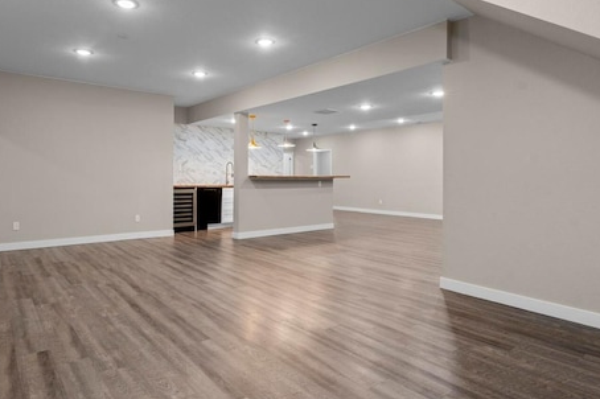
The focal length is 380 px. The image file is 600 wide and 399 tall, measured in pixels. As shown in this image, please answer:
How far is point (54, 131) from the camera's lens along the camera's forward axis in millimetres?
5293

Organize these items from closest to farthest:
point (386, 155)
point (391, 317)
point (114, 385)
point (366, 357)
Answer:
point (114, 385) < point (366, 357) < point (391, 317) < point (386, 155)

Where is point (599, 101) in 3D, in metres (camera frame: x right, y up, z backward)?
(2.12, 0.72, -2.95)

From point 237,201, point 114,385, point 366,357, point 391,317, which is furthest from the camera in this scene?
point 237,201

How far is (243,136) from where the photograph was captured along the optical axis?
255 inches

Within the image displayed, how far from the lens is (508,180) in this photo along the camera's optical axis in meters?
3.41

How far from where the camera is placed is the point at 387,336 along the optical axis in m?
2.69

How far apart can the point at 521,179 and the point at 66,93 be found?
5.98 meters

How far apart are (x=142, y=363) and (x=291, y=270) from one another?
2407 mm

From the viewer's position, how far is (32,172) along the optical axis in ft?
16.8

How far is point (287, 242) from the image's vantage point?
20.5 ft

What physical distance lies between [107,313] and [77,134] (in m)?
3.86

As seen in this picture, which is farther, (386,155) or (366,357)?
(386,155)

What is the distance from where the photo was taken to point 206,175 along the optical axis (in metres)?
8.86

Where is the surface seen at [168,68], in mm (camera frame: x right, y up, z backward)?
(-1809, 1801, -4863)

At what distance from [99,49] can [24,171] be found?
237 cm

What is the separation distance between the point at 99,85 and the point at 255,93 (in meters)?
2.54

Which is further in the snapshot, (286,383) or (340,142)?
(340,142)

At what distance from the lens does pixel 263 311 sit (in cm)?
305

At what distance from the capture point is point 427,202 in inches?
388

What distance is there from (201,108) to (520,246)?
5885mm

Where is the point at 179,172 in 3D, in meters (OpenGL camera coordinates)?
(-2.81, 0.63, -8.34)
